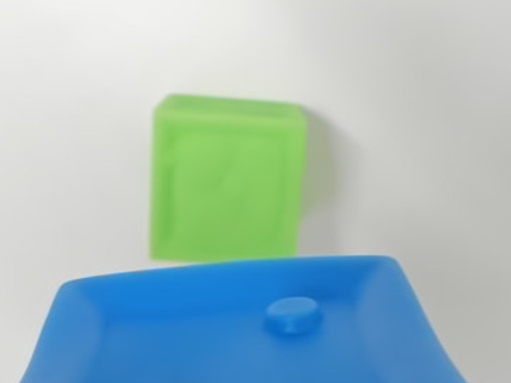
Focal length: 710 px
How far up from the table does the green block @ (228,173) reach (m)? 0.048
